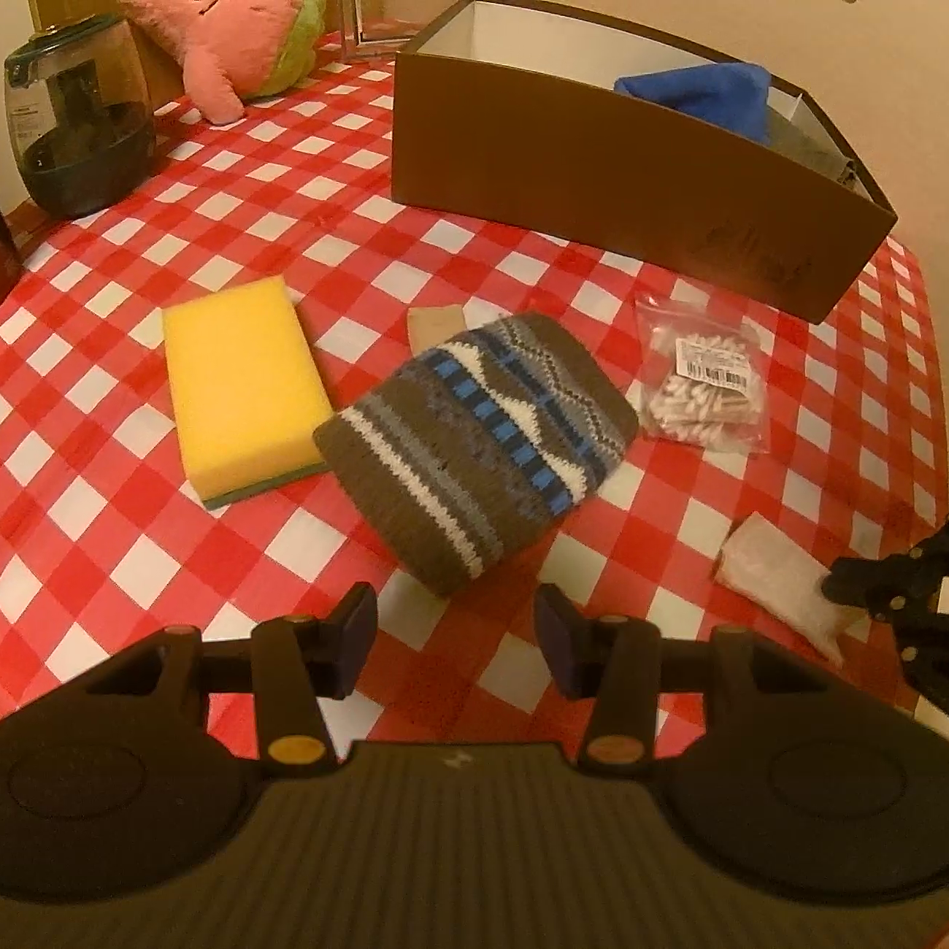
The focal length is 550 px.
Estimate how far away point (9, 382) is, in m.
0.251
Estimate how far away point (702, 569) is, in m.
0.240
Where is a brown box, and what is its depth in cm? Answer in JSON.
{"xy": [515, 126], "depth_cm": 27.9}
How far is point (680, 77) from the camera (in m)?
0.359
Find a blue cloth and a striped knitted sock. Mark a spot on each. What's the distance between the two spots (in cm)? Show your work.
Blue cloth: pixel (721, 93), depth ≈ 35.3 cm
Striped knitted sock: pixel (502, 426), depth ≈ 22.3 cm
Gap in the image plane ≈ 37.6 cm
Depth gap = 35.3 - 22.3 = 13.0 cm
Straight-line distance = sqrt(gap in the image plane^2 + depth gap^2) = sqrt(37.6^2 + 13.0^2) = 39.8 cm
